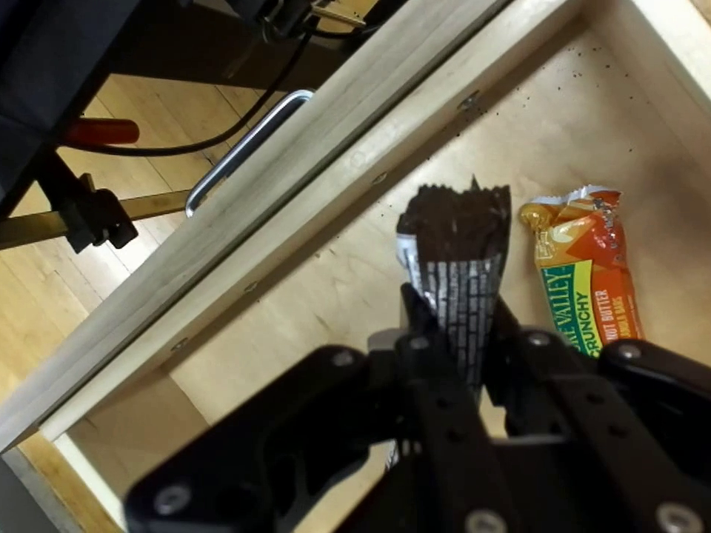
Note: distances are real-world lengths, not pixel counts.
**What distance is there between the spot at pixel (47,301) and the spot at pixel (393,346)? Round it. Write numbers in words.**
fifty-eight inches

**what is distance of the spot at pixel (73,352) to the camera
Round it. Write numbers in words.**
ten inches

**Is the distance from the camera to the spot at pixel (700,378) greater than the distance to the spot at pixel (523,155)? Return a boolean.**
false

